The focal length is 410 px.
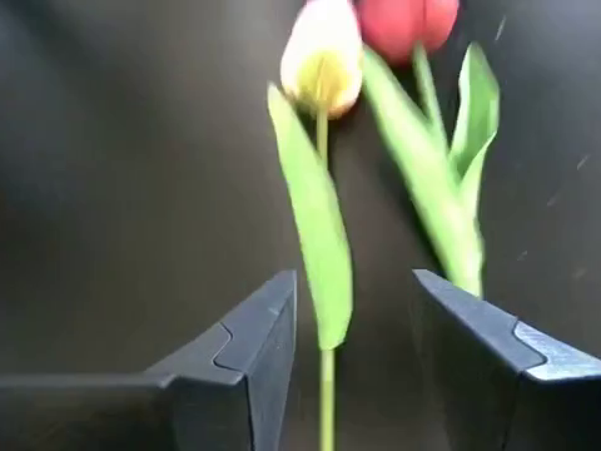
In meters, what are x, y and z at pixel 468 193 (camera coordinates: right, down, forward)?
(0.062, -0.012, 0.145)

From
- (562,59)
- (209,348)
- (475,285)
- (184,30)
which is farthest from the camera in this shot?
(184,30)

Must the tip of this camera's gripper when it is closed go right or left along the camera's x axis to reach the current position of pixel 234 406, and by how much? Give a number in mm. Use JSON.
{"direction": "left", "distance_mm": 25}

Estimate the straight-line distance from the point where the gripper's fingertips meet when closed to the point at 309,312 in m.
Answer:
0.04

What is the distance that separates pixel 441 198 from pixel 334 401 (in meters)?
0.08

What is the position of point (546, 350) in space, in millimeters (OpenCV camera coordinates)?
(39, 20, 62)

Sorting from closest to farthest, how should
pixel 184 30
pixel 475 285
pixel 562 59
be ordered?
pixel 475 285, pixel 562 59, pixel 184 30

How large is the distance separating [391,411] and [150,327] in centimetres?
9.3

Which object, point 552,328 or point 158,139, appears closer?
point 552,328

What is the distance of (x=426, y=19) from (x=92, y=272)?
0.16m

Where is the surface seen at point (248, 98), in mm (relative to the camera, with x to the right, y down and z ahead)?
(-22, -55, 178)

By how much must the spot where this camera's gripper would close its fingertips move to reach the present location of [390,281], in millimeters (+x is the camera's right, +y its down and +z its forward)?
(16, 3, 41)

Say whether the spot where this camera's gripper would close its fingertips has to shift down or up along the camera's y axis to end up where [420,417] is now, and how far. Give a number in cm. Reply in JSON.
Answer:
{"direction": "down", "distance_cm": 4.7}

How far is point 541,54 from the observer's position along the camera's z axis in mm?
162

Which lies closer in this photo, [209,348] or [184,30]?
[209,348]

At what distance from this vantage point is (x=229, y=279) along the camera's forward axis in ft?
0.52

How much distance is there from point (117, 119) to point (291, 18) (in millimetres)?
90

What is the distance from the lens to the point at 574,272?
0.14m

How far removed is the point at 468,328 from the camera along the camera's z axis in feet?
0.23

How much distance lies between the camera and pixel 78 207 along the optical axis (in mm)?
176

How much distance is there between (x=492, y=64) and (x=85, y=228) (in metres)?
0.18

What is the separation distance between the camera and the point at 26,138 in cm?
19.0

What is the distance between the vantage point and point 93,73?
0.19 metres

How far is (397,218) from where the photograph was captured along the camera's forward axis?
15.2 cm

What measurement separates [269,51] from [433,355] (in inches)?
5.77

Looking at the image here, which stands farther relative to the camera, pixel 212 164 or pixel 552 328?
pixel 212 164

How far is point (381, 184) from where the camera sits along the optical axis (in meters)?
0.16
